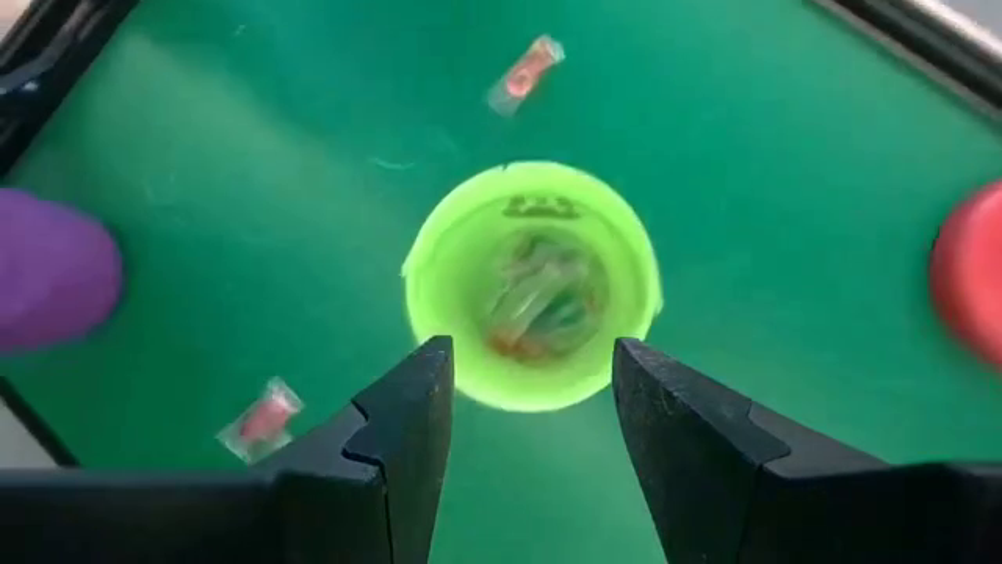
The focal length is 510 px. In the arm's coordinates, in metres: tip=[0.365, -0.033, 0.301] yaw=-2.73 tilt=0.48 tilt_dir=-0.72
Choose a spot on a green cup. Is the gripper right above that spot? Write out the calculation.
Green cup: pixel (523, 196)
Where the gripper would land: (592, 332)
Gap right in the image: about -0.045 m
Gap up in the image: about 0.093 m
Image right, in the arm's axes = (cos(yaw), sin(yaw)) = (cos(-2.73), sin(-2.73)) = (-0.916, -0.400)
Image up, in the arm's axes = (-sin(yaw), cos(yaw)) = (0.400, -0.916)
Move = gap right * image right + gap up * image up = -0.045 * (-0.916, -0.400) + 0.093 * (0.400, -0.916) = (0.078, -0.067) m
Goal = tip + move = (0.365, -0.033) + (0.078, -0.067) = (0.443, -0.100) m
Distance to move = sqrt(0.078^2 + (-0.067)^2) = 0.103 m
Lined up (within 0.02 m)? 0.103 >= 0.02, so no
